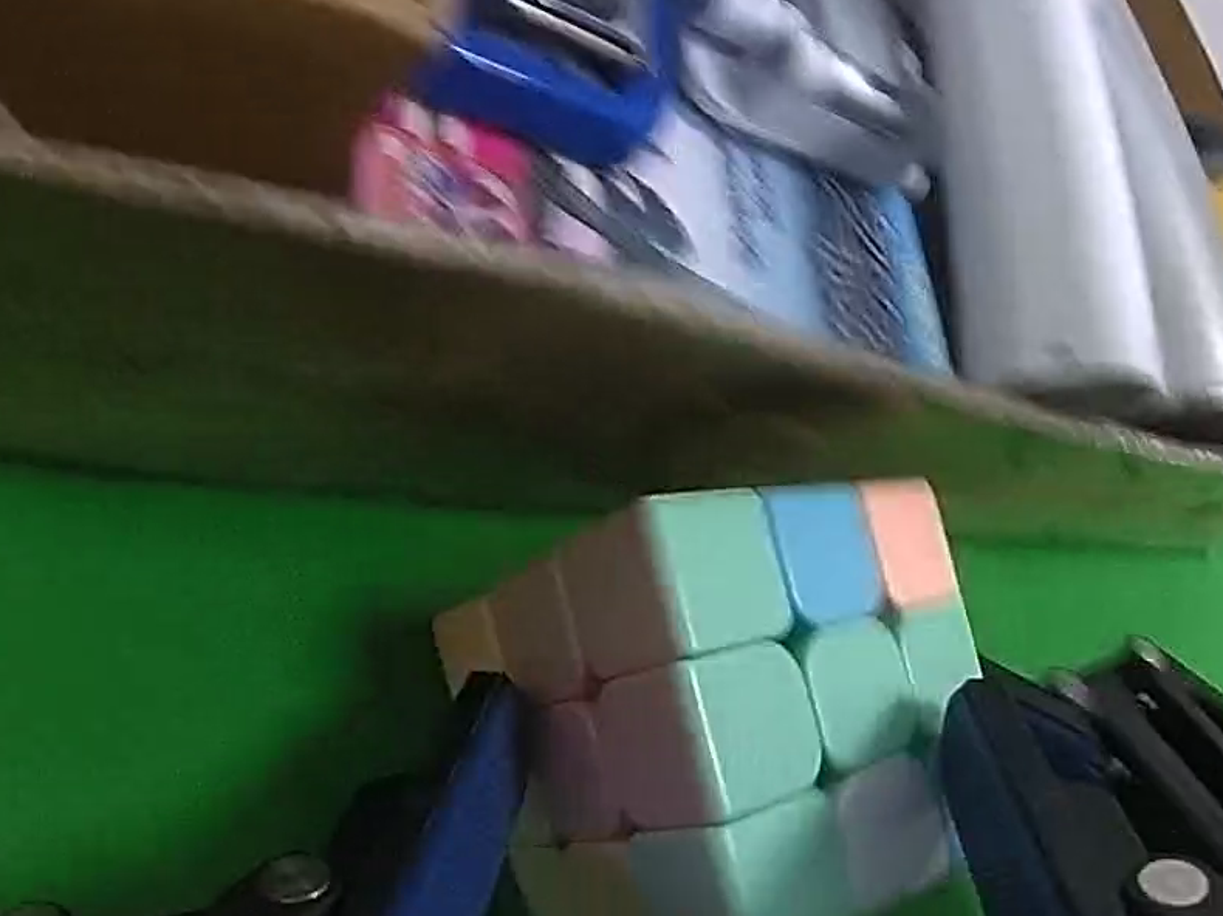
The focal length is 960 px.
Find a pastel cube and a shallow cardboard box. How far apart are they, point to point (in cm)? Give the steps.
Pastel cube: at (678, 576), depth ≈ 10.1 cm
Shallow cardboard box: at (541, 387), depth ≈ 11.0 cm
Offset across the image ≈ 2.6 cm
Depth offset = 11.0 − 10.1 = 0.9 cm
Total distance = √(offset across the image² + depth offset²) = √(2.6² + 0.9²) = 2.8 cm
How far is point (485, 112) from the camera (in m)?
0.138
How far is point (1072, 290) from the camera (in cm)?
15.5
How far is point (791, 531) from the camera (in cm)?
11.3
